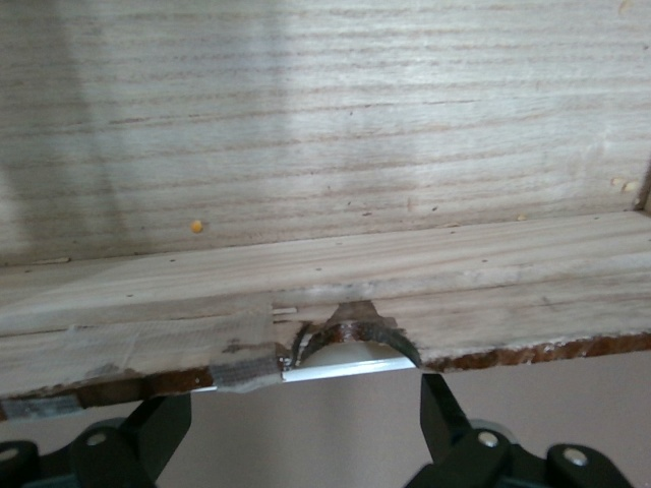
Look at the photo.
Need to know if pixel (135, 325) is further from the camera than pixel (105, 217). no
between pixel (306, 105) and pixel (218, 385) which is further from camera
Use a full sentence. Comparing pixel (306, 105) with pixel (218, 385), the object at greater depth is pixel (306, 105).
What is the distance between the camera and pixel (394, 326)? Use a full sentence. Judging by eye, pixel (394, 326) is 13.6 centimeters from the camera.
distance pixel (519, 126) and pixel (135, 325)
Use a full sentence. Taking depth into account, pixel (519, 126) and pixel (135, 325) are 17.1 centimeters apart.
